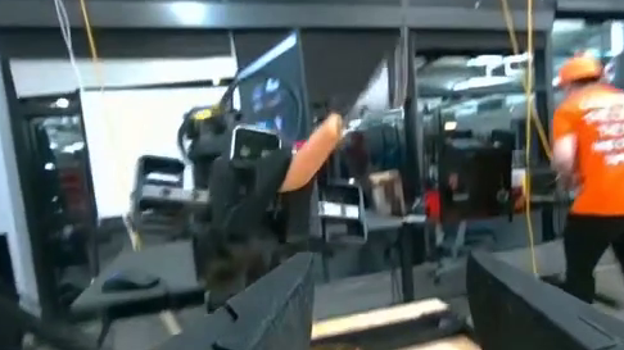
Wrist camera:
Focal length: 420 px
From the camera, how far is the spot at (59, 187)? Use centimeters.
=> 317.8 centimeters
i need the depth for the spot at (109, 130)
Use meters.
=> 3.064 meters
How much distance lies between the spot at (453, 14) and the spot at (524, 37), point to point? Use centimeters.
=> 75.1 centimeters
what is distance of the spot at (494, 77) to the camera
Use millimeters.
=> 3687 millimeters
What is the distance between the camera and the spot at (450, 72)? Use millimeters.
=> 3631 millimeters
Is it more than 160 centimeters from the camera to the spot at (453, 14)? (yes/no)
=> yes
